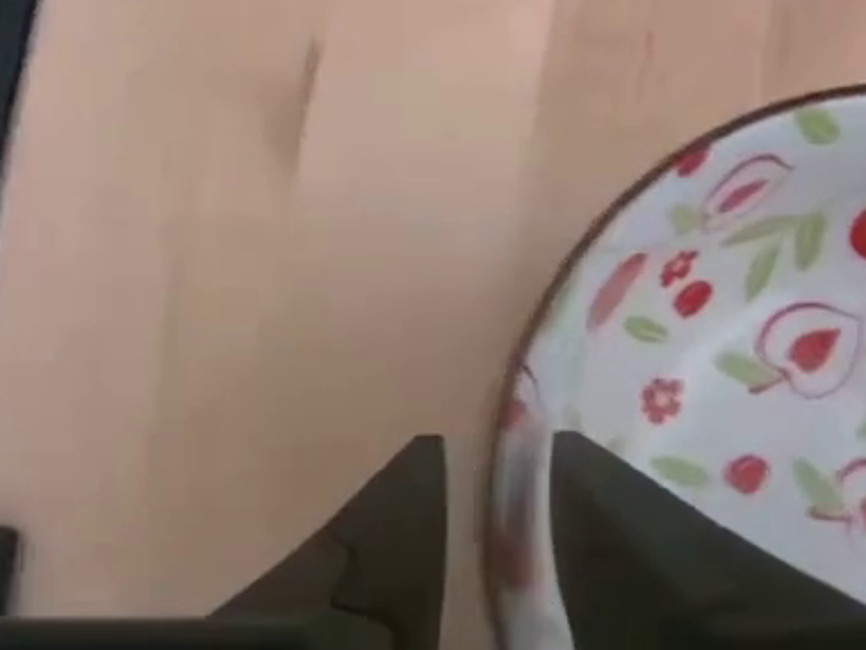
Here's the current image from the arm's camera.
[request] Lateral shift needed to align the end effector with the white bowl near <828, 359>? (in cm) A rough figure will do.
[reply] 6 right
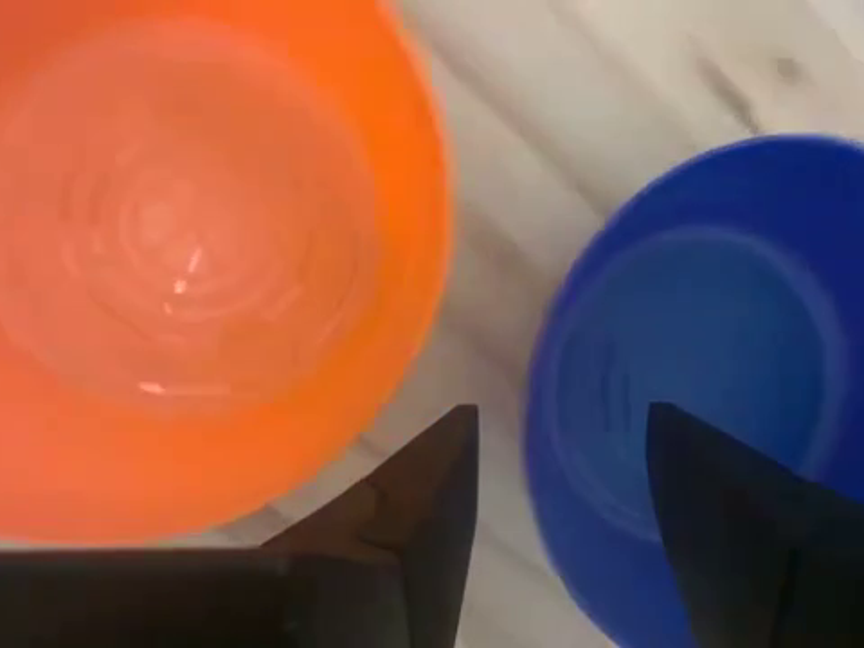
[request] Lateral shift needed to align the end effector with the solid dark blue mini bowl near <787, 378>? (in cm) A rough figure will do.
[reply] 7 right
